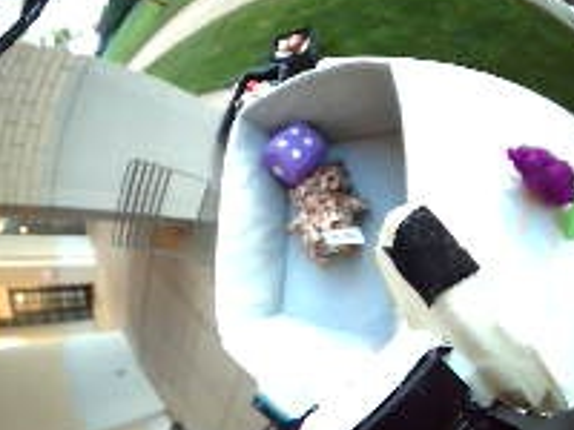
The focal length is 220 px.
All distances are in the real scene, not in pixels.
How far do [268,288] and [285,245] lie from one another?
3.39 inches

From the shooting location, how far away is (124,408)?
1674 mm

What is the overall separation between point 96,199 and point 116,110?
1.618 feet

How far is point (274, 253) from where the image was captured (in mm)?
369

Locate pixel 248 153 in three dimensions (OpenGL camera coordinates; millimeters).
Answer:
(-58, 97, -333)

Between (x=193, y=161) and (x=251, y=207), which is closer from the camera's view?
(x=251, y=207)

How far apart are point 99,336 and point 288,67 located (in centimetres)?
478.6

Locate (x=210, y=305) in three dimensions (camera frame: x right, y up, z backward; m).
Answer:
(-0.630, -0.741, -1.630)

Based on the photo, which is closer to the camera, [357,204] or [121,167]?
[357,204]

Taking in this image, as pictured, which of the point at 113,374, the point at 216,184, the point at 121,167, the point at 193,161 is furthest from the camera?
the point at 113,374

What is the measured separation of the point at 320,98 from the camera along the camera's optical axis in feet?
0.939

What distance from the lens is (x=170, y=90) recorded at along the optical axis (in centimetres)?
112.2

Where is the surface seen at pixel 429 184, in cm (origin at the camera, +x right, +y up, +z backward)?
(13.0, 3.1, -18.3)

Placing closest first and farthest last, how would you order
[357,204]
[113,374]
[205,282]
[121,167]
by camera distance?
1. [357,204]
2. [121,167]
3. [205,282]
4. [113,374]

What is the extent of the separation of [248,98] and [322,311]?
138.2cm

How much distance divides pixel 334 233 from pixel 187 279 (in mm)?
1962

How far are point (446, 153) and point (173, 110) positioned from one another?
1.405 meters

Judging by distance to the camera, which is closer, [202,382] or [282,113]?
[282,113]

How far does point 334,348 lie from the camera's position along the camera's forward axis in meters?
0.248

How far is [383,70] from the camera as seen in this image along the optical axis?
0.218 m

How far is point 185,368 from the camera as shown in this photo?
5.787ft

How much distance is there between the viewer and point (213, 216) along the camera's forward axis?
1.402 m

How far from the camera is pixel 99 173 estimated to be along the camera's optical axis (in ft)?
2.962
